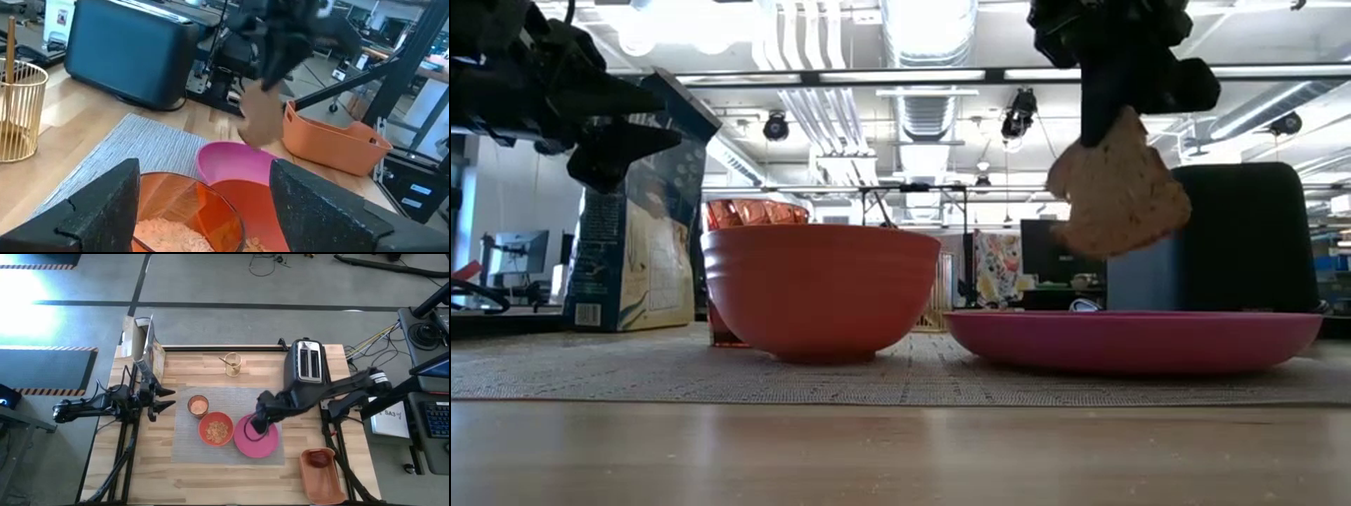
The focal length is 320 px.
Question: What move in the gripper's own frame would carry the fingertips to the cup at 179,230? A rough figure will do.
Answer: Left by 1 centimetre, then down by 11 centimetres, then forward by 11 centimetres.

